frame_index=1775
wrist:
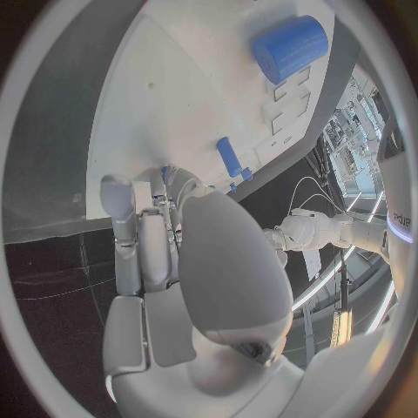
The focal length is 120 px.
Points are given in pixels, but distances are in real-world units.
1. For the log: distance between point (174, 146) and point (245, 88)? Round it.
Close to 4 inches.
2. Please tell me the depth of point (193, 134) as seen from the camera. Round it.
I'd say 5 inches.
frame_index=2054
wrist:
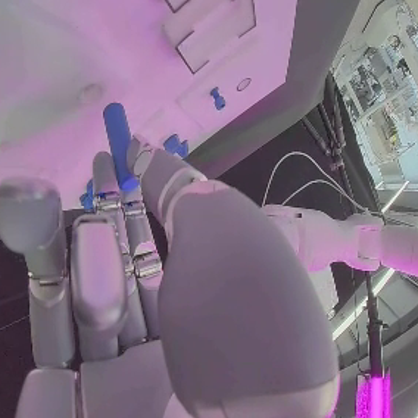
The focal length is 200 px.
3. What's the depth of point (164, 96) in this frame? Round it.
Approximately 8 inches.
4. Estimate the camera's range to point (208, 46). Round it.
That's 6 inches.
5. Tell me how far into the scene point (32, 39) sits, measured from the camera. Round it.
3 inches, roughly.
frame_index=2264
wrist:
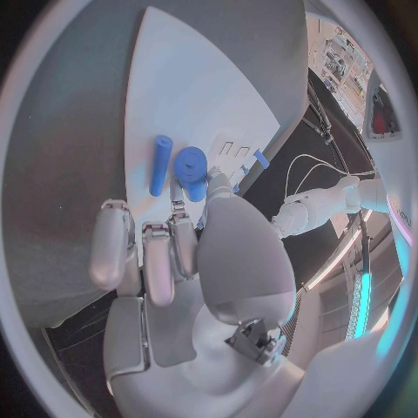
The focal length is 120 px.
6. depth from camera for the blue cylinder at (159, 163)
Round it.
Depth: 4 inches.
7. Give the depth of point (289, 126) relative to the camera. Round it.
The camera is 14 inches from point (289, 126).
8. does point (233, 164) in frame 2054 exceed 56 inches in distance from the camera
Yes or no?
no
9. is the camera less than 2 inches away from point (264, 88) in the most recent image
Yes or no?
no
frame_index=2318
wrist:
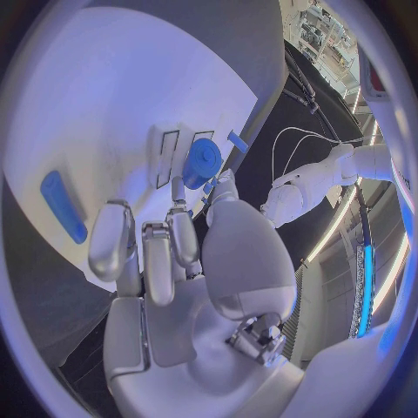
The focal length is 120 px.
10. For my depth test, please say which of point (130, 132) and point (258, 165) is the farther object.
My answer is point (258, 165).
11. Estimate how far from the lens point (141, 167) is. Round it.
Around 4 inches.
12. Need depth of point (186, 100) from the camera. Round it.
It's 4 inches away.
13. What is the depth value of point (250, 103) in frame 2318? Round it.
The camera is 8 inches from point (250, 103) in frame 2318.
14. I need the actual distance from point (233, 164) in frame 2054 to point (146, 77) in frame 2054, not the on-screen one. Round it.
23 inches
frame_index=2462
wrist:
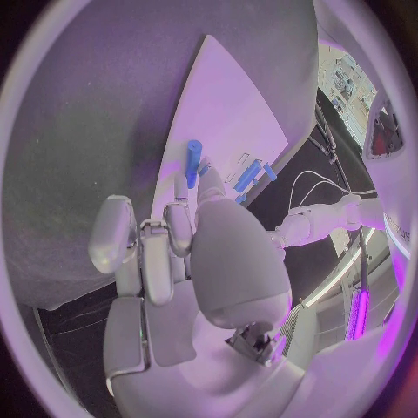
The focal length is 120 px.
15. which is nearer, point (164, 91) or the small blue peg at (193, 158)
Point (164, 91) is in front.
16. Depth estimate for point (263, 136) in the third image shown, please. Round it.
I'd estimate 9 inches.
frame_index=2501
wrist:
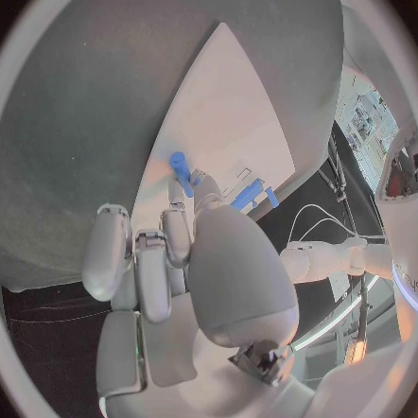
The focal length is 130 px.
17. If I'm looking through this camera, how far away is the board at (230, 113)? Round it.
Roughly 4 inches.
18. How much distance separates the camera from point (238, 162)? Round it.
Close to 6 inches.
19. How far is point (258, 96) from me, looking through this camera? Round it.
Looks like 4 inches.
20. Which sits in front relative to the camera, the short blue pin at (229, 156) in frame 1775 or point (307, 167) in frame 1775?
the short blue pin at (229, 156) in frame 1775
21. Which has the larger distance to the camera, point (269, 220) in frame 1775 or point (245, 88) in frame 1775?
Point (269, 220) in frame 1775 is more distant.
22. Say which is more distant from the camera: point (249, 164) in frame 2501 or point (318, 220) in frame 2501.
I think point (318, 220) in frame 2501.
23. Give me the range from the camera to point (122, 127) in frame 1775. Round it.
The depth is 3 inches.
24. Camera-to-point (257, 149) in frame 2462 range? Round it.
That's 8 inches.
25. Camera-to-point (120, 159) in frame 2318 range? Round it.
That's 3 inches.
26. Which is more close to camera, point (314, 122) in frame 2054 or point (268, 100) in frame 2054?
Point (268, 100) in frame 2054 is nearer the lens.
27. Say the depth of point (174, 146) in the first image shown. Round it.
Its depth is about 5 inches.
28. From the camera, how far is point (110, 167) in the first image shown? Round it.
Approximately 4 inches.
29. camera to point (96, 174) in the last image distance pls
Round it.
Somewhere near 3 inches.
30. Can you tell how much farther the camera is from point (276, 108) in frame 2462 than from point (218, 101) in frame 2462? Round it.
The gap is 2 inches.
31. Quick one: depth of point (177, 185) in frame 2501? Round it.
Its depth is about 5 inches.
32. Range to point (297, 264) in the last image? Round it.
I'd estimate 12 inches.
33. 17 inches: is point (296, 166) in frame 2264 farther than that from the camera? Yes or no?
yes
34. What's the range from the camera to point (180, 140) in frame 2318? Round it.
Maybe 4 inches.
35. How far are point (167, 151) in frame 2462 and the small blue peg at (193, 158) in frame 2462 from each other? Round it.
The distance is about 1 inch.
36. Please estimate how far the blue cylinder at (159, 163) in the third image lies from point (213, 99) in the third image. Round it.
Best guess: 3 inches.
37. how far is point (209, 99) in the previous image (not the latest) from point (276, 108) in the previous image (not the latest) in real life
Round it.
The distance is about 5 inches.
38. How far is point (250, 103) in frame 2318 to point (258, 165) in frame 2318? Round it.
Estimated: 20 inches.
